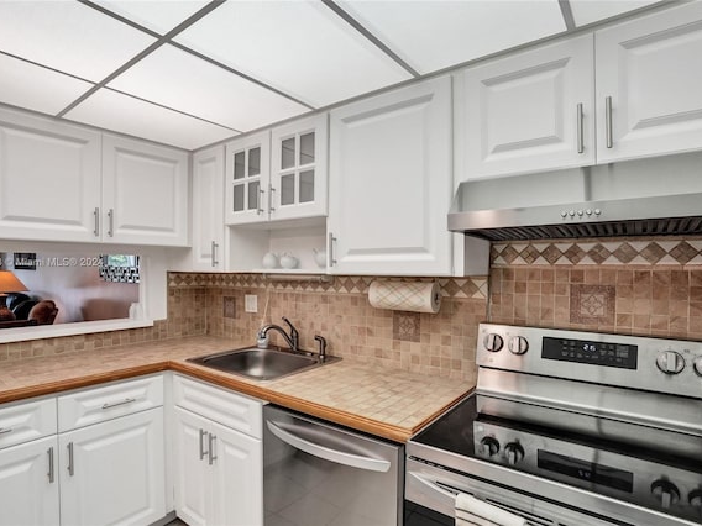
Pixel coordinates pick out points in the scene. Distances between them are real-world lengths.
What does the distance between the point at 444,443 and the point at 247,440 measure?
0.90m

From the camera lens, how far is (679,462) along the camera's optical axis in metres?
1.09

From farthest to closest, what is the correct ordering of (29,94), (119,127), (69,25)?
(119,127)
(29,94)
(69,25)

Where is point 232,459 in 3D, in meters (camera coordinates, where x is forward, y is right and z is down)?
(1.78, -0.52, 0.86)

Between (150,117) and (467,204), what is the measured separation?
1.53 meters

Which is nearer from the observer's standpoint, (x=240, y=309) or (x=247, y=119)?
(x=247, y=119)

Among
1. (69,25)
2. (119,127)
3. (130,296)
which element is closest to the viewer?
(69,25)

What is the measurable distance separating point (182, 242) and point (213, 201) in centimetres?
33

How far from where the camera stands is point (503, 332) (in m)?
1.58

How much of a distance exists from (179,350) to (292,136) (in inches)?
54.5

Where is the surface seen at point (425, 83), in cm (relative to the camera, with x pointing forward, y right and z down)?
(154, 28, -67)

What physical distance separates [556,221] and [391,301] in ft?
2.71

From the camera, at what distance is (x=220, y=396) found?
1.82 metres

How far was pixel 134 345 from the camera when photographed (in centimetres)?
251

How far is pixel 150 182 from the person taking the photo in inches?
90.7

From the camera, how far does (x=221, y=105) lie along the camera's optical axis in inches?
70.0

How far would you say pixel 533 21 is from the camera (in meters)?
1.19

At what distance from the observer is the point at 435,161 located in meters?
1.51

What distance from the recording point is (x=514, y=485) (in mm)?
1027

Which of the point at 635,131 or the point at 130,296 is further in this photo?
the point at 130,296

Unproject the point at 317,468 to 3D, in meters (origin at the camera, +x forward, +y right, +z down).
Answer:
(1.46, -0.12, 0.73)

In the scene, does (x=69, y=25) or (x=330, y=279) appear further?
(x=330, y=279)

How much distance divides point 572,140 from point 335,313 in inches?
53.8
